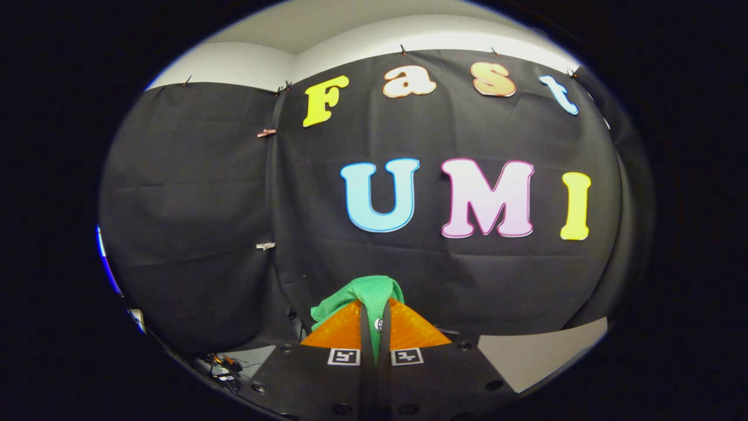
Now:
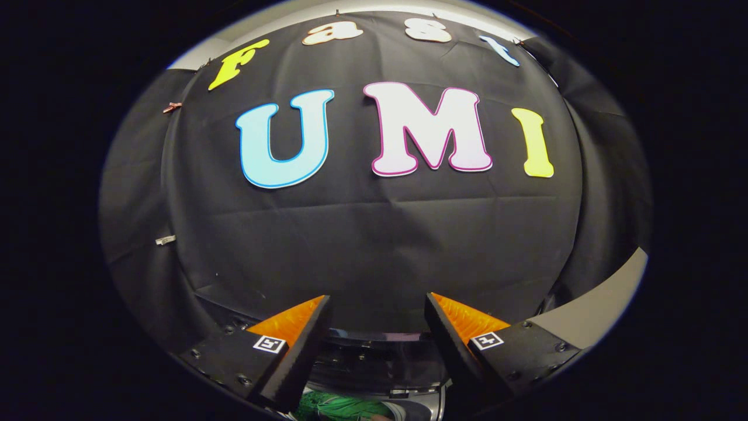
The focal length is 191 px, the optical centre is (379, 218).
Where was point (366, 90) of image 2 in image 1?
[443, 166]
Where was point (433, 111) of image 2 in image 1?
[493, 187]
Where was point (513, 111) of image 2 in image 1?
[564, 177]
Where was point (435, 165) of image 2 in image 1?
[486, 231]
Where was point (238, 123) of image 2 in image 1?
[343, 173]
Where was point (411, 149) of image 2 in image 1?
[470, 219]
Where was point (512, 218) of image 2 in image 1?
[537, 272]
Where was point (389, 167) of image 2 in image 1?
[453, 231]
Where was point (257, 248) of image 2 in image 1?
[350, 268]
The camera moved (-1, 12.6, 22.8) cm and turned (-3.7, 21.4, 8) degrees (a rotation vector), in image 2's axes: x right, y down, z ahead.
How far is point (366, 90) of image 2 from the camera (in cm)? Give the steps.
Same point in image 1: (443, 166)
Lens distortion: too large to triangulate
Estimated depth ≈ 40.4 cm
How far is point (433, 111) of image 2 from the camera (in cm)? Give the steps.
Same point in image 1: (493, 187)
Lens distortion: too large to triangulate
Estimated depth ≈ 42.3 cm
